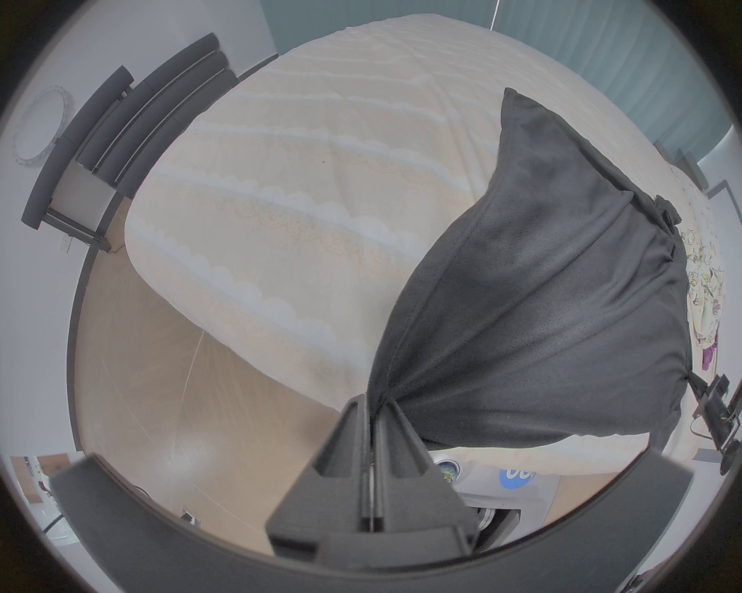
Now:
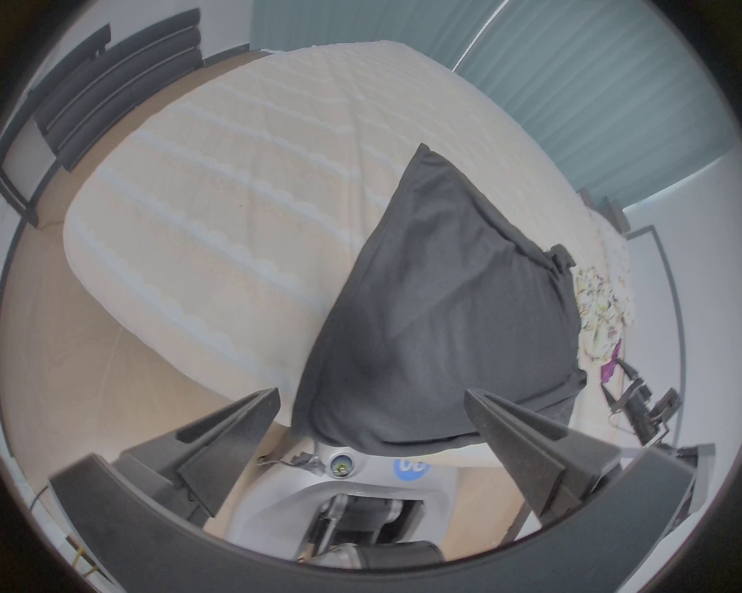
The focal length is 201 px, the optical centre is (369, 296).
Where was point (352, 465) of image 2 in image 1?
[457, 473]
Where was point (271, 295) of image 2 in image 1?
[384, 260]
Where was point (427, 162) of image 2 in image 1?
[520, 105]
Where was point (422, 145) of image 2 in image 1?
[508, 89]
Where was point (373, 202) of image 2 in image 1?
[482, 146]
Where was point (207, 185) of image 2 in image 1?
[279, 150]
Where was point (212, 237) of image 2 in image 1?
[294, 200]
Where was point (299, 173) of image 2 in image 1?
[386, 123]
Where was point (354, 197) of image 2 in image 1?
[461, 140]
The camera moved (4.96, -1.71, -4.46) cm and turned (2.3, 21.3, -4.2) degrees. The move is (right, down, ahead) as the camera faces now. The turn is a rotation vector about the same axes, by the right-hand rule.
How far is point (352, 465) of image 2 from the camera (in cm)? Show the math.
Same point in image 1: (457, 473)
Lens distortion: too large to triangulate
Depth by eye ~ 29.5 cm
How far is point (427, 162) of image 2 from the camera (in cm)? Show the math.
Same point in image 1: (520, 105)
Lens distortion: too large to triangulate
Depth by eye ~ 26.9 cm
